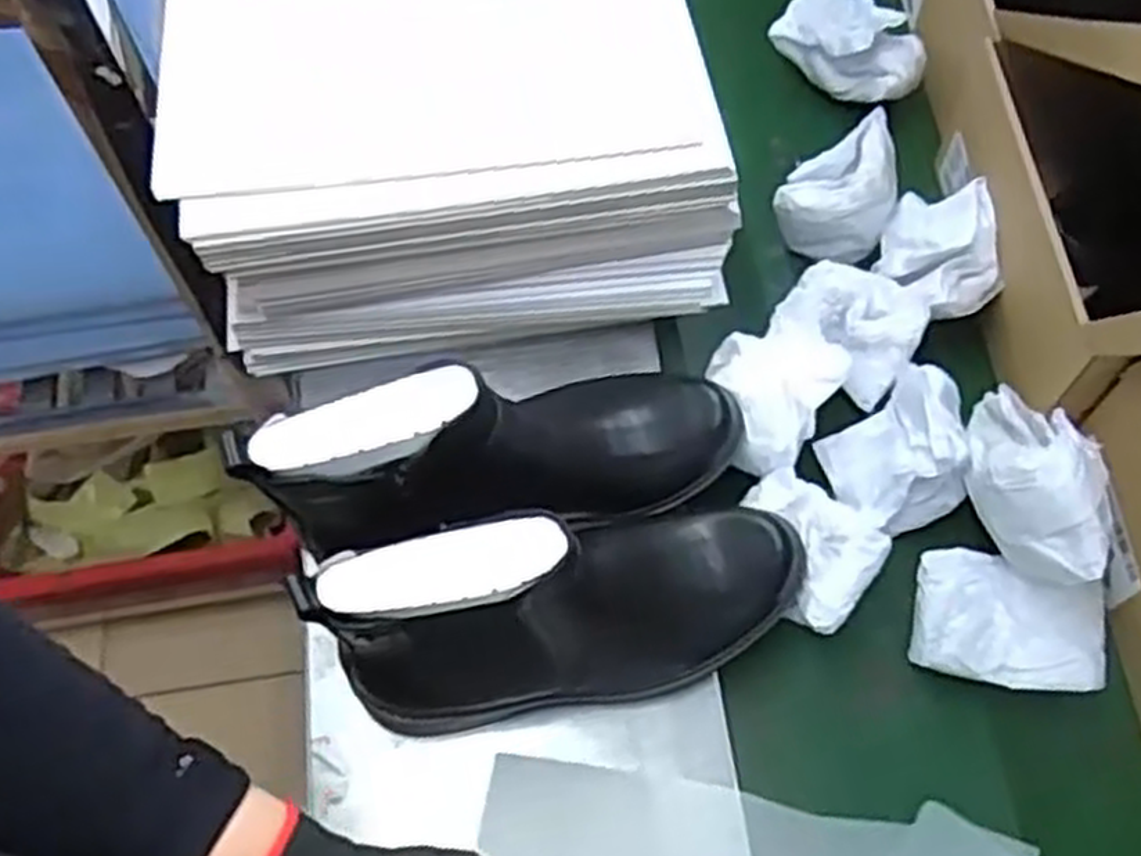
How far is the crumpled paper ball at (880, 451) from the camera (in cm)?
65.3
